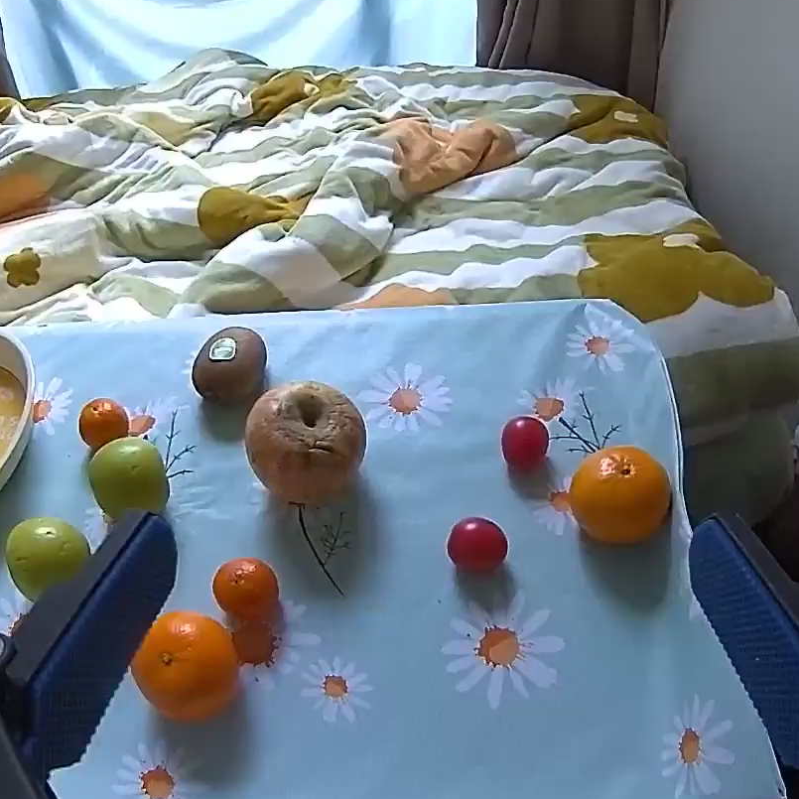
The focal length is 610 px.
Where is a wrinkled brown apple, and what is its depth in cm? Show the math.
Location: (304, 431)
Edge pixels: (305, 381), (305, 503)
Span in pixels = 503 - 381 = 122 px
True span ~ 7.1 cm
Distance from the camera = focal length * true span / span in pixels = 610 * 7.1 / 122 = 35.5 cm
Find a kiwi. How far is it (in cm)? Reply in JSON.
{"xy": [226, 372], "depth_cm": 39.8}
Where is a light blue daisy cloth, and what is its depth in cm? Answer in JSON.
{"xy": [552, 718], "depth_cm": 27.2}
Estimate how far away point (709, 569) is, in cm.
9.9
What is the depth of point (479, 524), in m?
0.330
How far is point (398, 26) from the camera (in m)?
1.455
